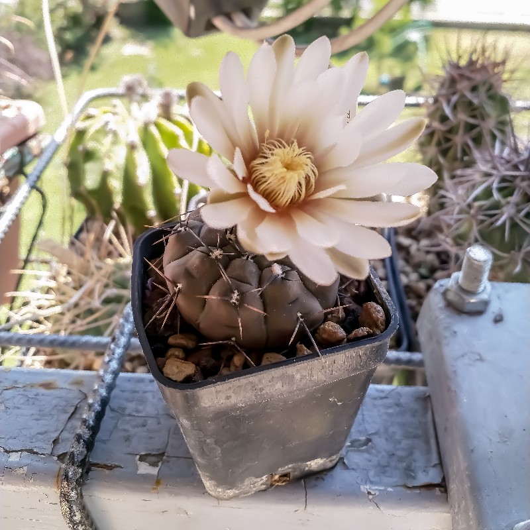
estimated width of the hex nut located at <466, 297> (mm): 13
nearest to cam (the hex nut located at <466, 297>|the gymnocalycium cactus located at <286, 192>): gymnocalycium cactus
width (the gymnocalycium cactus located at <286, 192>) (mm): 55
